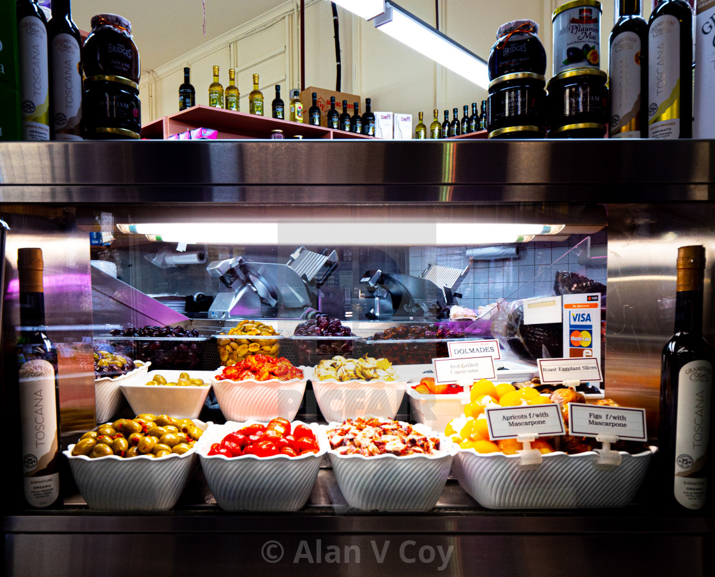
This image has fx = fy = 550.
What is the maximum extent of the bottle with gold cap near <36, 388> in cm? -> Roughly 32.7 cm.
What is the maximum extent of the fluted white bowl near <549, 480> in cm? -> Roughly 23.0 cm.
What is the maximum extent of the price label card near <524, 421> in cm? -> Roughly 9.5 cm.
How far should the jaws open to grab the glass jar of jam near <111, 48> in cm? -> Probably around 8.0 cm.
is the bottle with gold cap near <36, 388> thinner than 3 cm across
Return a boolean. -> False
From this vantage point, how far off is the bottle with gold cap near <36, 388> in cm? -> That's 69.3 cm.
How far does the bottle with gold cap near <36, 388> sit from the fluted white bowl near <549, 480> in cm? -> It comes to 65.4 cm.
